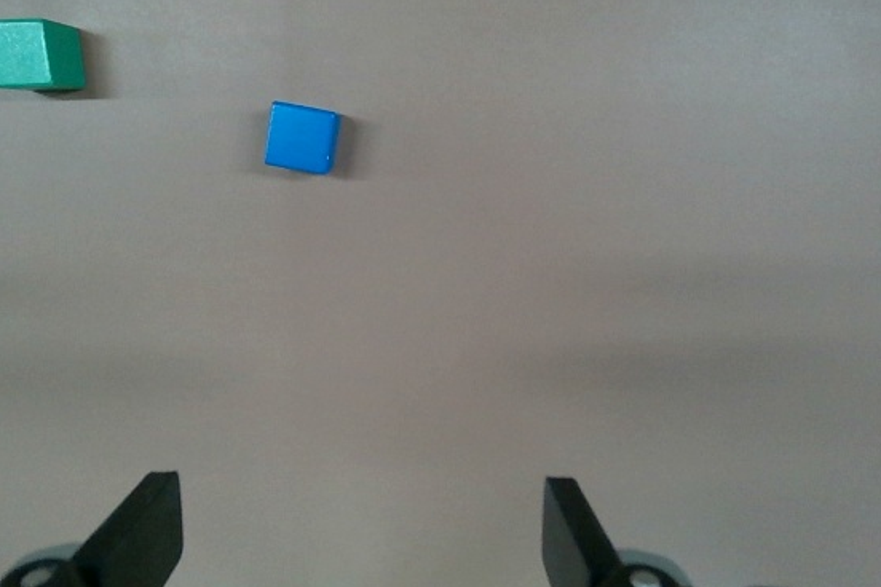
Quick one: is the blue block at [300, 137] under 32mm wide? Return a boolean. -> false
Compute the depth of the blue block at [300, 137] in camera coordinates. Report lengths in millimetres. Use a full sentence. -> The estimated depth of the blue block at [300, 137] from the camera is 475mm.
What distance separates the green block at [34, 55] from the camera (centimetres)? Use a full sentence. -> From the lens, the green block at [34, 55] is about 46.3cm away.
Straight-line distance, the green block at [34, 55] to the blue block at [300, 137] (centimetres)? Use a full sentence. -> A string stretched from the green block at [34, 55] to the blue block at [300, 137] would measure 21.0cm.
